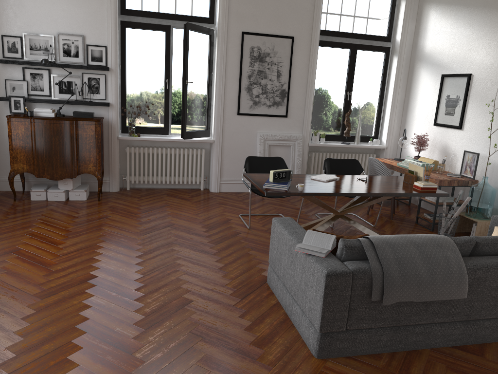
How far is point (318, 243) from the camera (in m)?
3.16
